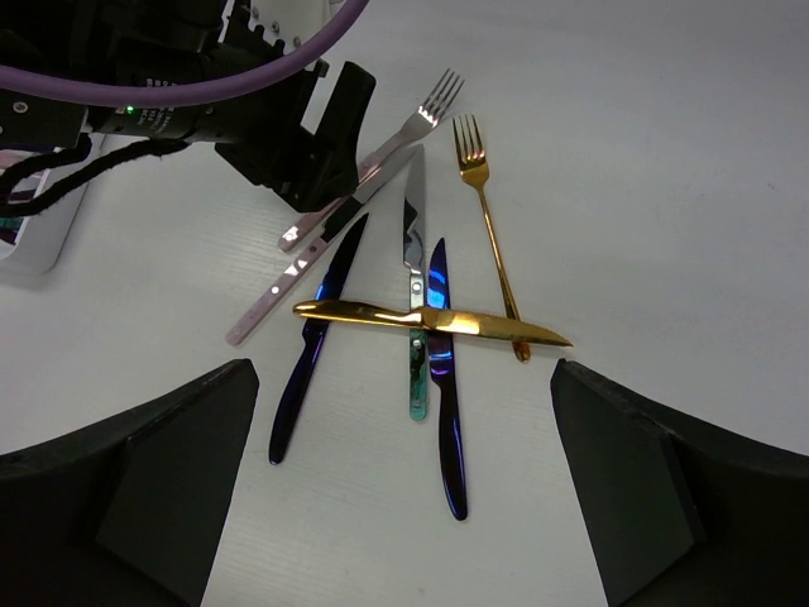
The gap between the jaw tips and the teal-handled knife @ x=415, y=380 is about 23.1 cm.
To reach the glossy gold knife @ x=430, y=320, the hand has to go right.
Depth-wise, along the approach, the glossy gold knife @ x=430, y=320 lies in front of the fingers by 15.9 cm.
